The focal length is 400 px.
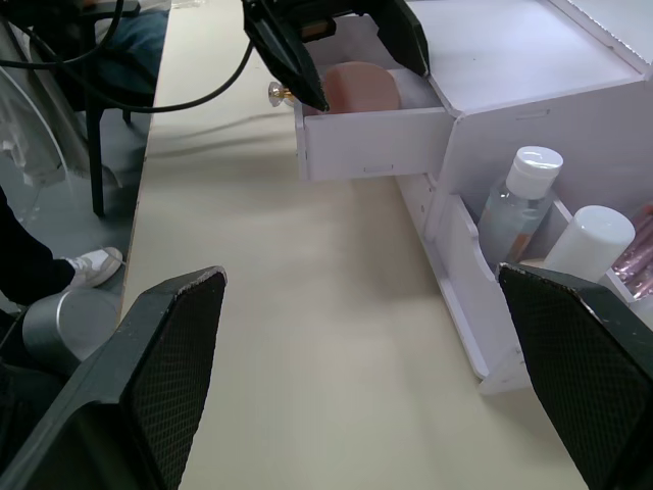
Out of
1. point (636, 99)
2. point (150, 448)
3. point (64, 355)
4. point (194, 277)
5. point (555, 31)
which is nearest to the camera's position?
point (150, 448)

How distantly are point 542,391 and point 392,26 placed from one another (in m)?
0.242

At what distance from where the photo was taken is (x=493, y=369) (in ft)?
0.741

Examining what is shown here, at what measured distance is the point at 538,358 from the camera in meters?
0.085

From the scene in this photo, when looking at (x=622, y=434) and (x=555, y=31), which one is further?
(x=555, y=31)

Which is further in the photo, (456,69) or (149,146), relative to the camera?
(149,146)

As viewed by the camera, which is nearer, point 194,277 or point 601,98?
point 194,277

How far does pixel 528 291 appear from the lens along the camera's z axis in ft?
0.296

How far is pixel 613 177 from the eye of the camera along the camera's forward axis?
0.913 ft

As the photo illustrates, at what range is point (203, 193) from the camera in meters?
0.357

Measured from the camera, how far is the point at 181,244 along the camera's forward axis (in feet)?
1.051

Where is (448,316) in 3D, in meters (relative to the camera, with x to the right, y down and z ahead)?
(0.082, 0.052, 0.277)

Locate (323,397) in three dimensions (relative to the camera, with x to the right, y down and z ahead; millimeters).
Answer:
(-3, 94, 243)

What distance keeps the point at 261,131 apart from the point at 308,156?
0.184m

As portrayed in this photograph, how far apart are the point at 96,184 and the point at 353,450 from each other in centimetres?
128.1

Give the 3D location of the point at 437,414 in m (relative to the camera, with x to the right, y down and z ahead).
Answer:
(0.064, 0.102, 0.236)

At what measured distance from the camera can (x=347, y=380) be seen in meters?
0.250

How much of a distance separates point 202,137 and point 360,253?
0.212 metres

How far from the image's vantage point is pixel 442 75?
0.809 ft

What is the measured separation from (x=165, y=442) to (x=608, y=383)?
0.238 feet

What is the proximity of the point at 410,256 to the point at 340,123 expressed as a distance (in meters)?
0.126

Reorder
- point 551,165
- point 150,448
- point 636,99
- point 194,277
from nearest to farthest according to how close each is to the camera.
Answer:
point 150,448
point 194,277
point 551,165
point 636,99

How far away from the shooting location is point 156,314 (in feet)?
0.227
